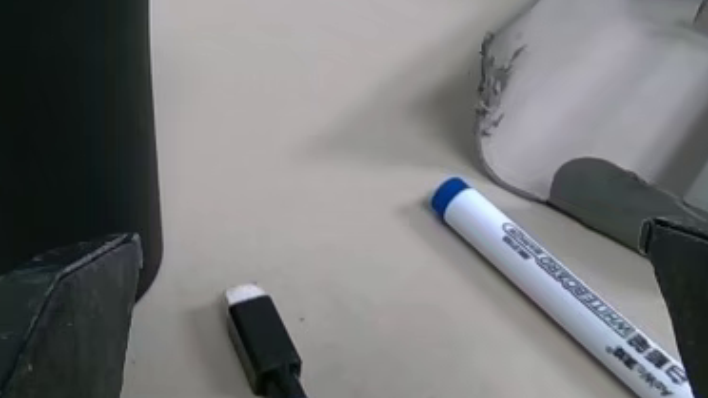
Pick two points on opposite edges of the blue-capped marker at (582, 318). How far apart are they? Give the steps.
True size ~ 1.1 cm
Endpoints: (569, 333), (600, 299)
Size in the image = sqrt((600 - 569)**2 + (333 - 299)**2) = 46 px
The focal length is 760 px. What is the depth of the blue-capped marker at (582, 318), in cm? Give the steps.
Depth = focal length * true size / size in the image = 760 * 1.1 / 46 = 18.2 cm
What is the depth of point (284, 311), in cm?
19.0
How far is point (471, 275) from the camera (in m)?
0.203
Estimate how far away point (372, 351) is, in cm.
18.3
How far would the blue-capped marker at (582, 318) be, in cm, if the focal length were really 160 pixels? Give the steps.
Depth = focal length * true size / size in the image = 160 * 1.1 / 46 = 3.8 cm
